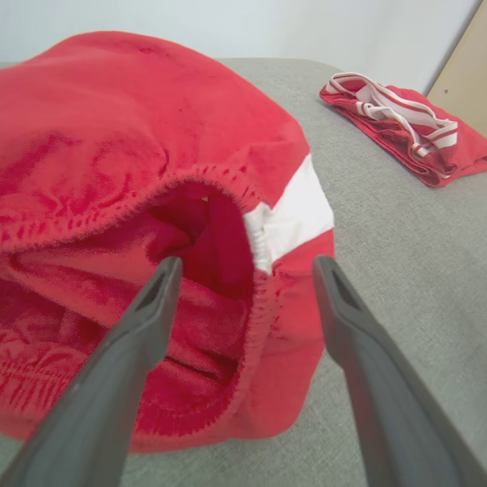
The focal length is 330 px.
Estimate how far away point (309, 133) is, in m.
0.306
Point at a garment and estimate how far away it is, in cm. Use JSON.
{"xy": [442, 149], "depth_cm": 30.1}
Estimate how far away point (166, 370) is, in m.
0.131
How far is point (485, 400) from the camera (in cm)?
19.2
